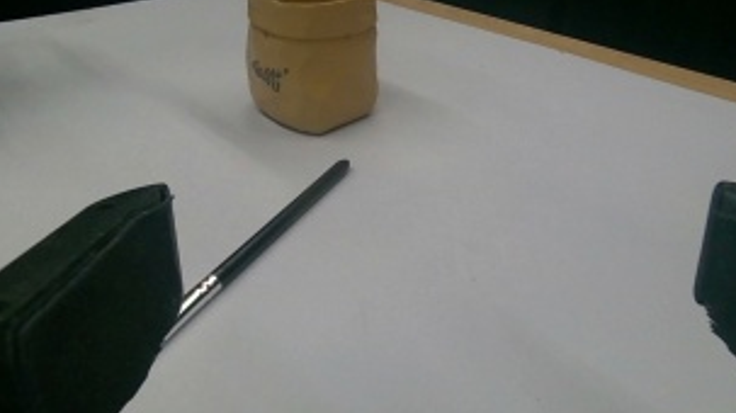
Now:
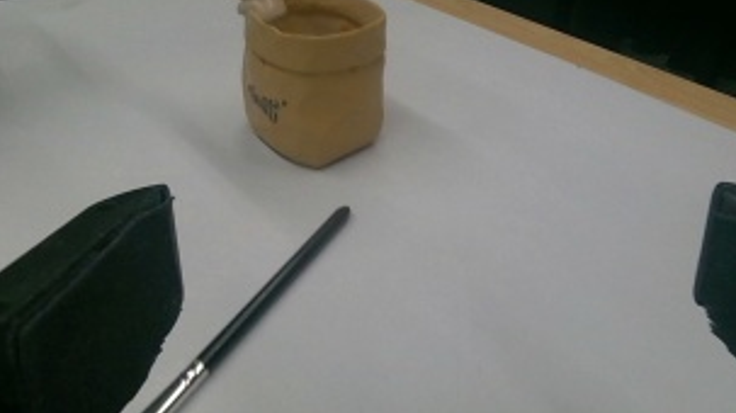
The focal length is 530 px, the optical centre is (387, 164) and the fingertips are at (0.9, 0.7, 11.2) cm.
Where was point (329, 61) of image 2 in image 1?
[325, 28]
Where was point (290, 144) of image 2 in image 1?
[292, 112]
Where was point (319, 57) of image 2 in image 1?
[316, 23]
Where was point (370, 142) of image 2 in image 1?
[367, 112]
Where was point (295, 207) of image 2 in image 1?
[298, 165]
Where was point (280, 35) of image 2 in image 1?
[280, 5]
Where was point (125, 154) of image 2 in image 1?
[138, 131]
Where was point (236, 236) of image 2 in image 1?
[244, 189]
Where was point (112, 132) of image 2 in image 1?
[127, 115]
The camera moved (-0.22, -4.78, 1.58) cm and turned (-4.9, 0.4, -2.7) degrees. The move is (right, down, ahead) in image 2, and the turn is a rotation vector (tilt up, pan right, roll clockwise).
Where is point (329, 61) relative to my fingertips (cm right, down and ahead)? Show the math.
Same point in image 1: (325, 28)
Lens distortion: small
Corrected for the turn = (325, 28) rotated by (4.9, -0.4, 2.7) degrees = (327, -25)
Parallax in y = -25 − 61 = -86 px
Pixels from centre = -25 − 164 = -189 px
Depth = (focal length × move down − pixels from centre × move ahead) / parallax = (530 × (-4.78) − (-189) × 1.58) / (-86) = (-2533.4 − (-298.62)) / (-86) = -2234.78 / (-86) = 26.0 cm
Right of the camera = (x − centre x) × depth / focal length = (329 − 387) × 26.0 / 530 = -2.8 cm
Down from the camera = (y − centre y) × depth / focal length = (61 − 164) × 26.0 / 530 = -5.1 cm
Offset = (right, down, depth) − fingertips = (-2.8, -5.1, 26.0) − (0.9, 0.7, 11.2) = (-3.7, -5.8, 14.8) cm
Is that point where the fingertips would close? no
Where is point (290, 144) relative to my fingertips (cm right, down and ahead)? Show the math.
Same point in image 1: (292, 112)
Lens distortion: small
Corrected for the turn = (292, 112) rotated by (4.9, -0.4, 2.7) degrees = (291, 61)
Parallax in y = 61 − 144 = -83 px
Pixels from centre = 61 − 164 = -103 px
Depth = (focal length × move down − pixels from centre × move ahead) / parallax = (530 × (-4.78) − (-103) × 1.58) / (-83) = (-2533.4 − (-162.74)) / (-83) = -2370.66 / (-83) = 28.6 cm
Right of the camera = (x − centre x) × depth / focal length = (290 − 387) × 28.6 / 530 = -5.2 cm
Down from the camera = (y − centre y) × depth / focal length = (144 − 164) × 28.6 / 530 = -1.1 cm
Offset = (right, down, depth) − fingertips = (-5.2, -1.1, 28.6) − (0.9, 0.7, 11.2) = (-6.1, -1.8, 17.4) cm
Is that point where the fingertips would close? no
